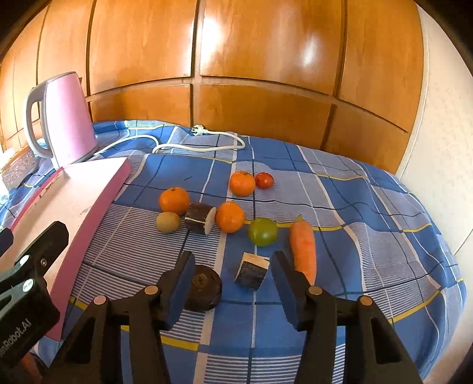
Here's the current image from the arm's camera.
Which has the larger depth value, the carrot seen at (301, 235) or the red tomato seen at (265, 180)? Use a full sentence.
Of the carrot seen at (301, 235) and the red tomato seen at (265, 180), the more distant from the viewpoint is the red tomato.
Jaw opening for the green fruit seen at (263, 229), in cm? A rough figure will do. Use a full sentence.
Side to side, the width of the green fruit seen at (263, 229) is about 3 cm.
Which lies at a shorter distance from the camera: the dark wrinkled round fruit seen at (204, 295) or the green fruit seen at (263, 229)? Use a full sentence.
Between the dark wrinkled round fruit seen at (204, 295) and the green fruit seen at (263, 229), the lens is nearest to the dark wrinkled round fruit.
